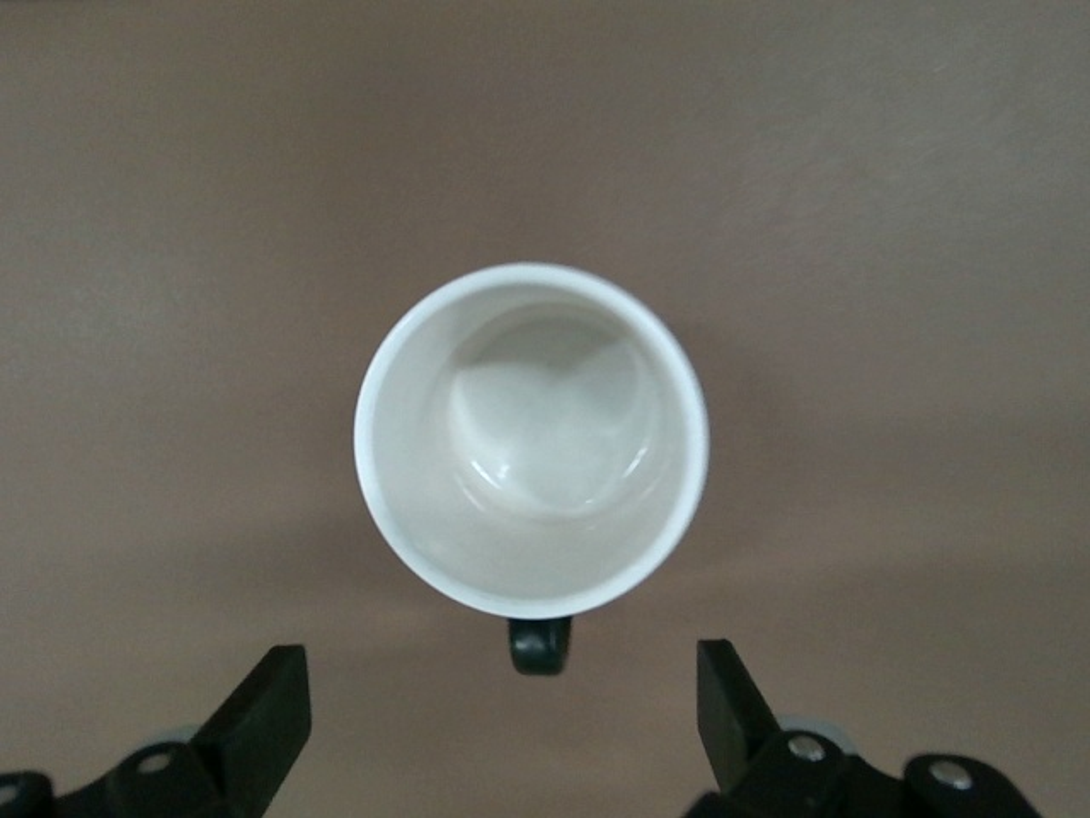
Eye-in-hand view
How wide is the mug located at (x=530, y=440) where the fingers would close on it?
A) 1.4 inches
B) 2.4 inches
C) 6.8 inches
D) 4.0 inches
D) 4.0 inches
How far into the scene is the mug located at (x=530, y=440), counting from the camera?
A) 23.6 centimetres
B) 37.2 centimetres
A) 23.6 centimetres
